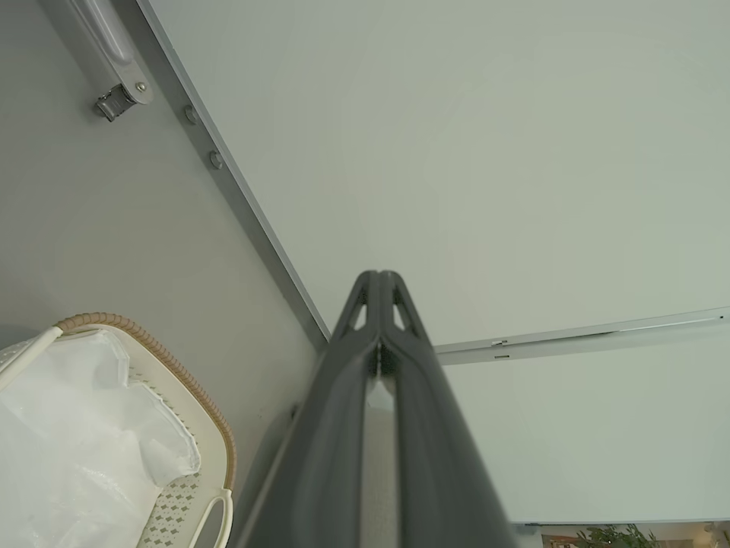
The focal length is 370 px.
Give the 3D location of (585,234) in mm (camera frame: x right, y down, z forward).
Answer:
(402, -72, 664)

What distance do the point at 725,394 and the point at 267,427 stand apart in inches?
41.16

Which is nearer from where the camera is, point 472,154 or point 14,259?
point 14,259

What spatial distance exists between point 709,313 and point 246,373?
0.934 metres

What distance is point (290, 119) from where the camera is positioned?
62.9 cm

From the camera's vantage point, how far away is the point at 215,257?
713 millimetres

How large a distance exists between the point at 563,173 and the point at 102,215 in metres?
0.716

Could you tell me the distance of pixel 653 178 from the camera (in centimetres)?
58.1

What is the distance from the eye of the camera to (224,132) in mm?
662

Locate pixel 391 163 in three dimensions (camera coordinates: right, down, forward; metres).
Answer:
(0.047, -0.196, 0.647)

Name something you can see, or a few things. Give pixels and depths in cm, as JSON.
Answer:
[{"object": "wall", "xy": [564, 151], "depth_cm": 58.4}]

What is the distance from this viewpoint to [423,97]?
1.882 feet

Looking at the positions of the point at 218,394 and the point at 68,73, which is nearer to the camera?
the point at 68,73

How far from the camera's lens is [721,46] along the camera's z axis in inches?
17.95

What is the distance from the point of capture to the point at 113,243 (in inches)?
20.62

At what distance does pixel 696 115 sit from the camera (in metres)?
0.512

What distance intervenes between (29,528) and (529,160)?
778 mm
